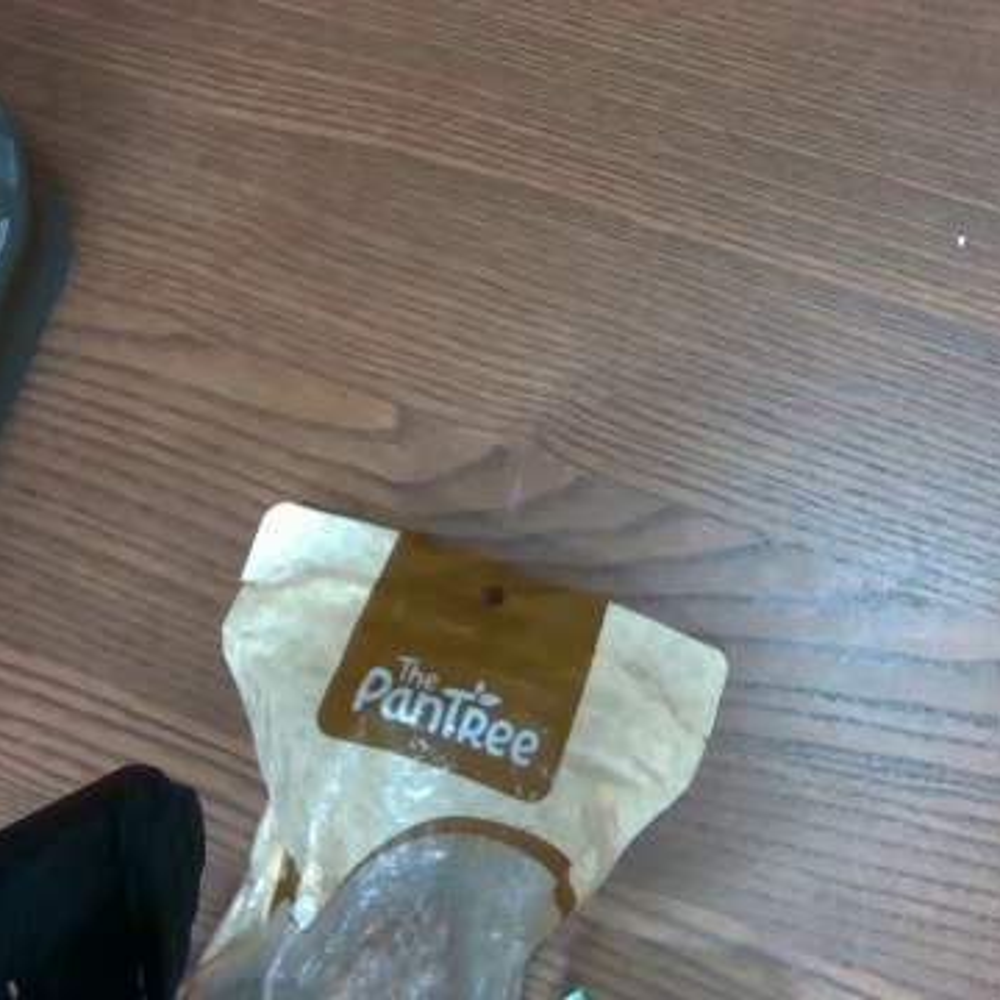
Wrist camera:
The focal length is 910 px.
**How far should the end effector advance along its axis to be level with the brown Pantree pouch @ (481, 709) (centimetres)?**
13.0

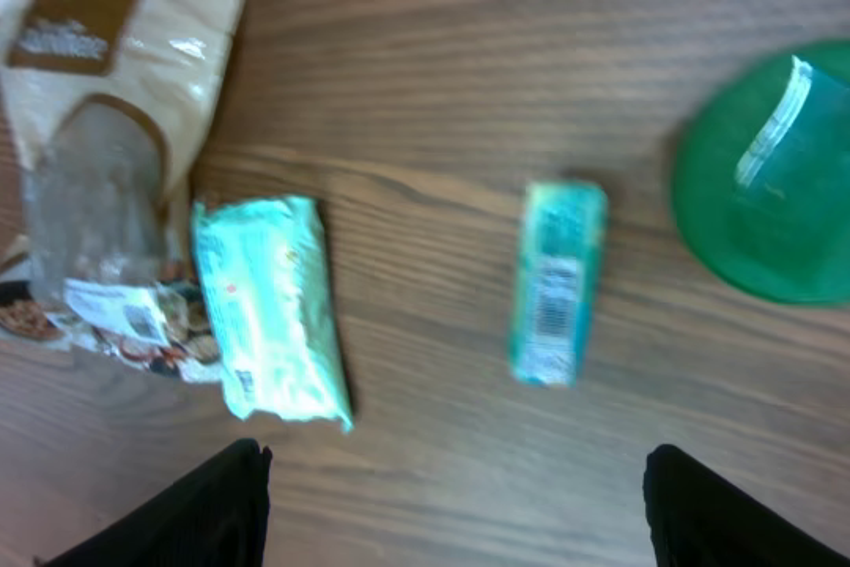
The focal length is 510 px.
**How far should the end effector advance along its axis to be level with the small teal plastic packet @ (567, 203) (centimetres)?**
10.1

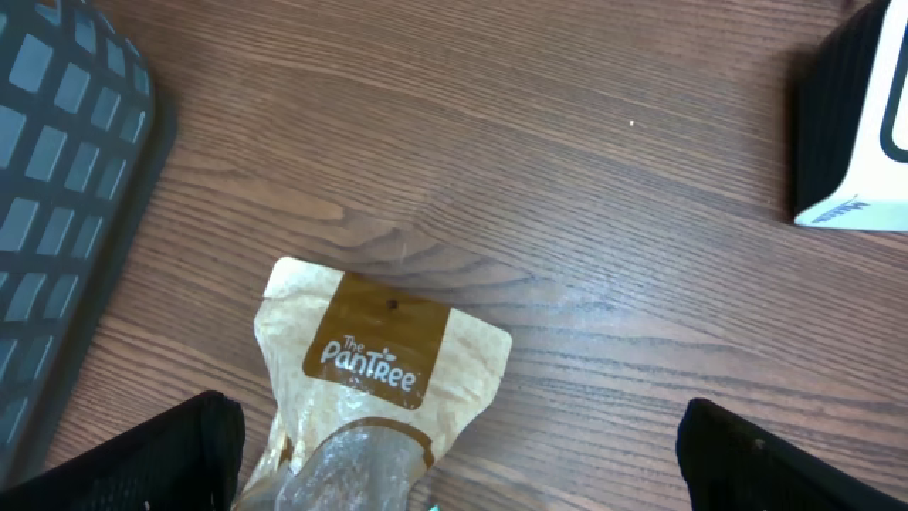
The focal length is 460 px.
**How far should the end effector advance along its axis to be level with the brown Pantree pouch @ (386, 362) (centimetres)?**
13.0

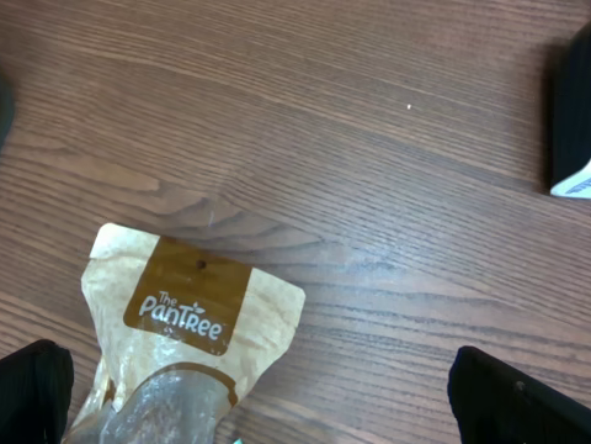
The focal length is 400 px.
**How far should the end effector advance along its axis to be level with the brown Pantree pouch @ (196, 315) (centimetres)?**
13.0

